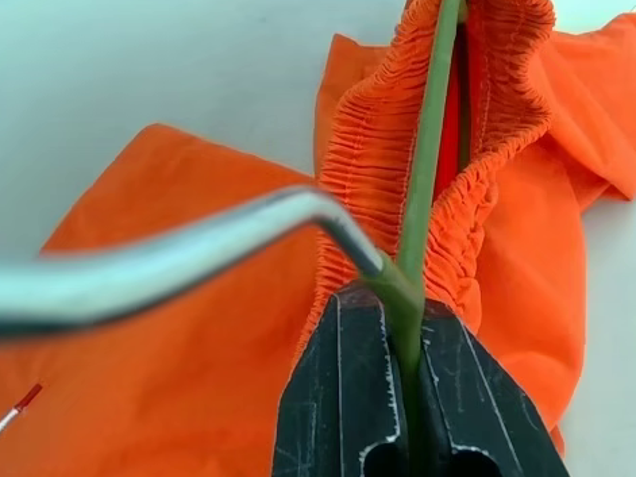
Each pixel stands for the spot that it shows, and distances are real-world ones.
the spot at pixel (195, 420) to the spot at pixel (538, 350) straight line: 124 millimetres
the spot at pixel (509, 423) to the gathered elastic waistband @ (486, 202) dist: 91 millimetres
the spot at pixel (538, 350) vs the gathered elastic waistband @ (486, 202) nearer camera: The gathered elastic waistband @ (486, 202)
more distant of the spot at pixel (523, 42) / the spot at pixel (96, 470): The spot at pixel (96, 470)
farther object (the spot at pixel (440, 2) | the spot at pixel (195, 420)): The spot at pixel (195, 420)
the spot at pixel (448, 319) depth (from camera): 74 millimetres
